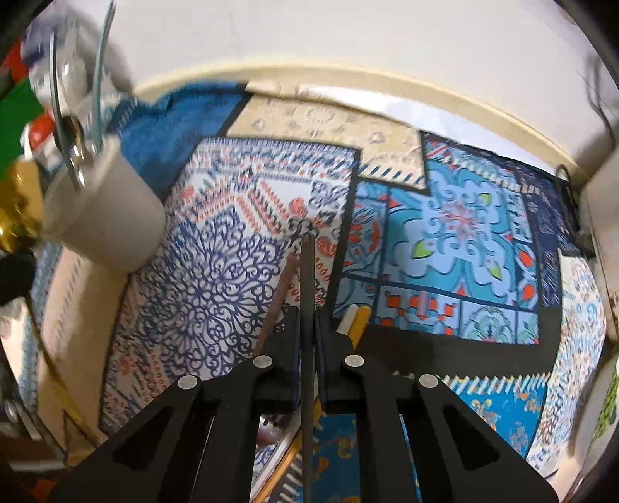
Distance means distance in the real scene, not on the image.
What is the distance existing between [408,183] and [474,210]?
0.07 meters

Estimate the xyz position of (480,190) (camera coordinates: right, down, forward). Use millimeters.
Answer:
(175, -64, 180)

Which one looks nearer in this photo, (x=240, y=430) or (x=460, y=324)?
(x=240, y=430)

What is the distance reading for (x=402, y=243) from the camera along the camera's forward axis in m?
0.17

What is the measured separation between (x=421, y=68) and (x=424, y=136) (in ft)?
0.29

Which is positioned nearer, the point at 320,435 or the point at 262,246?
the point at 320,435

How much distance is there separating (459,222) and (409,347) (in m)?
0.11

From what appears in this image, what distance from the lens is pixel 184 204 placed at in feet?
0.65

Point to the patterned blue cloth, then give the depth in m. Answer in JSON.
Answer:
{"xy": [457, 240], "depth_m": 0.163}

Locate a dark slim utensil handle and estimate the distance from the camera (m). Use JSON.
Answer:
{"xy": [307, 293], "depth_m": 0.118}

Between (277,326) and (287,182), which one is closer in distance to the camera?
(277,326)

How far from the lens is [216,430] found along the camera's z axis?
4.8 centimetres

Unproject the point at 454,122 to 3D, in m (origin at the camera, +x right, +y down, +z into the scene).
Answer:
(0.179, -0.157, 0.206)

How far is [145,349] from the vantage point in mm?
149

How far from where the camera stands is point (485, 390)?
0.12m

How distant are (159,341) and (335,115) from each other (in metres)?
0.27

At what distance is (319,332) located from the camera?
9.8 centimetres

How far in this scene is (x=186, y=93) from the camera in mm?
260

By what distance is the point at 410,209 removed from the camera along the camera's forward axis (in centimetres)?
17.7
